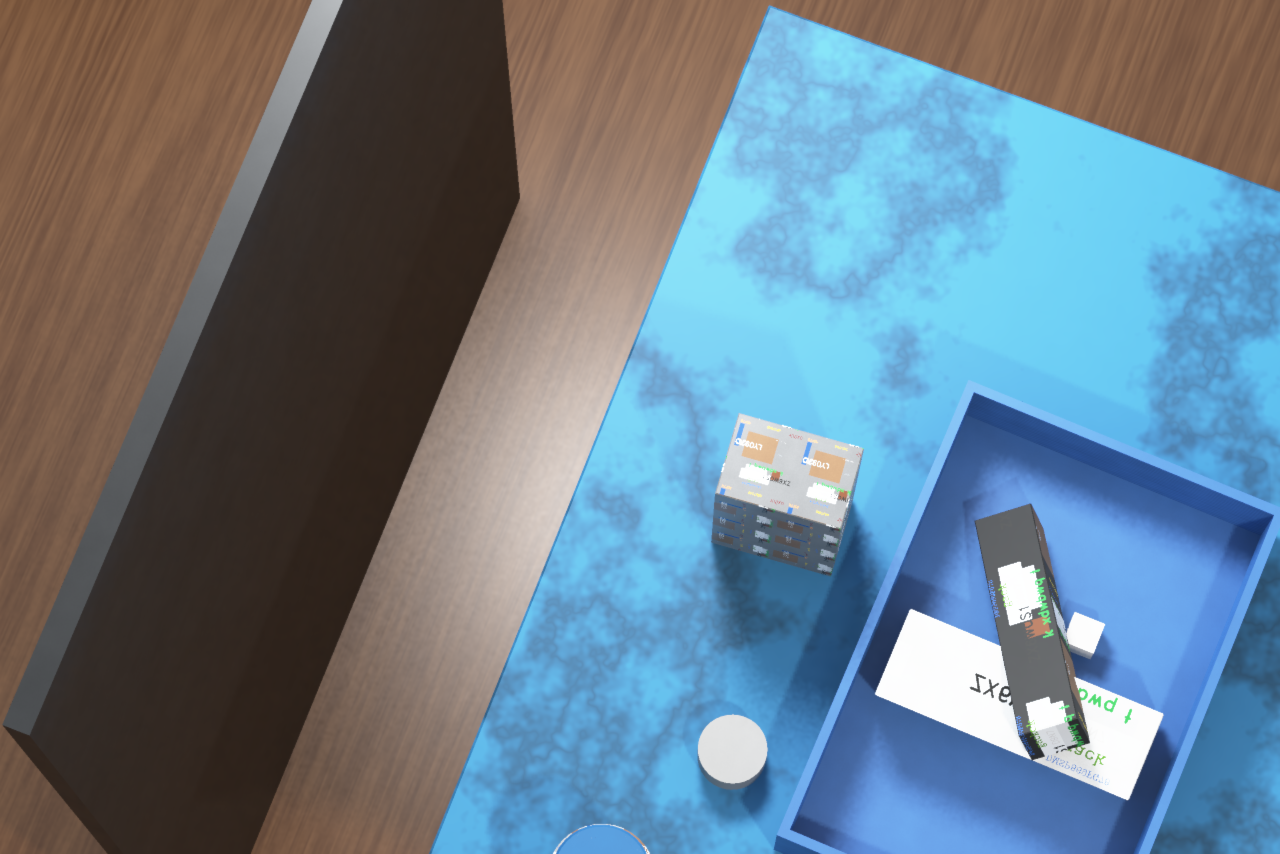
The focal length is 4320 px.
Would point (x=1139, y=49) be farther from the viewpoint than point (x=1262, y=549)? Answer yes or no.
Yes
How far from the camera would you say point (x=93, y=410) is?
Around 4.24 meters
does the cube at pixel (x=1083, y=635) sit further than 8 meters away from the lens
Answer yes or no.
No
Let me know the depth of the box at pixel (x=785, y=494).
Around 3.18 meters
